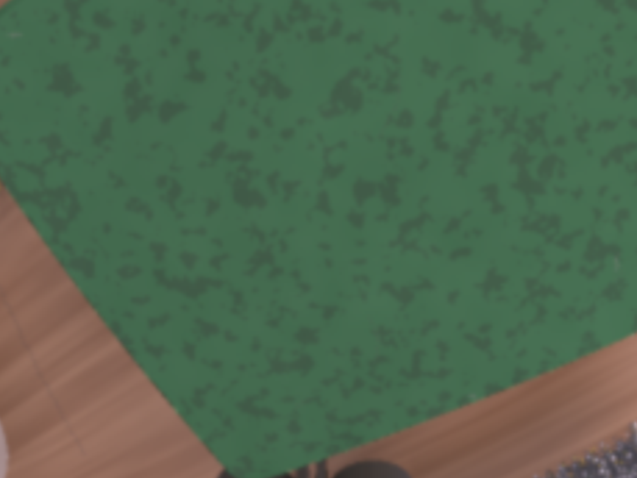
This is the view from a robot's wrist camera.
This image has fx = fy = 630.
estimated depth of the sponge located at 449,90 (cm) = 5.5
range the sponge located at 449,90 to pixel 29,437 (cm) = 9.9
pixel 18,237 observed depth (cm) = 8.9
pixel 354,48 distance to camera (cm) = 5.3
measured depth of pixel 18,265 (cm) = 9.1
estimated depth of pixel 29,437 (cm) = 10.7
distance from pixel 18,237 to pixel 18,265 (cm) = 0.5
